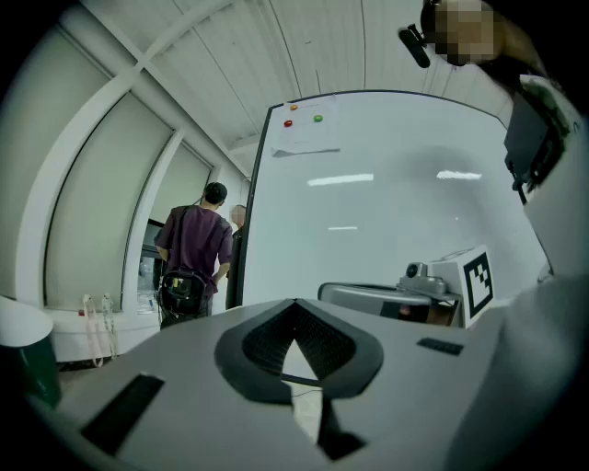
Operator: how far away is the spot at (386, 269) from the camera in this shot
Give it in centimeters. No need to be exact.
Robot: Looks like 23 cm.
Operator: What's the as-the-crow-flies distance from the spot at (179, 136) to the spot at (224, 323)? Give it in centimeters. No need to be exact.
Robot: About 211 cm.
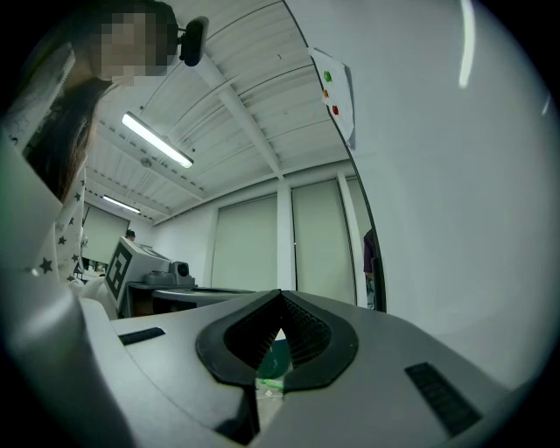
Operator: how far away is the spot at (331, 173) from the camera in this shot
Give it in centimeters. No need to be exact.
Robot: Looks like 194 cm.
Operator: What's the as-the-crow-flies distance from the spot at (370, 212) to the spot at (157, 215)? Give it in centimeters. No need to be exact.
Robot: About 505 cm.
